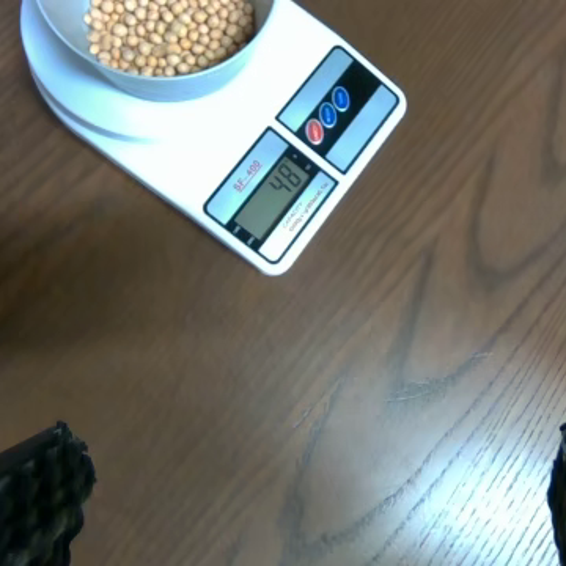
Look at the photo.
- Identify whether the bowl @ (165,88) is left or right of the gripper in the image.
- Left, judging by the image.
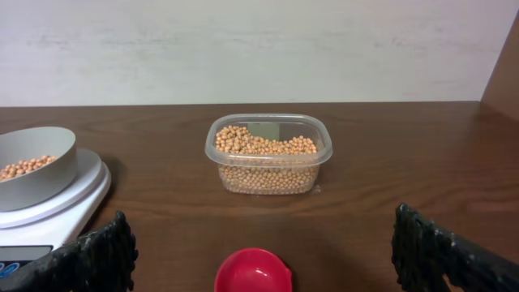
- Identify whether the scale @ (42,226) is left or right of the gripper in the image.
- Left, judging by the image.
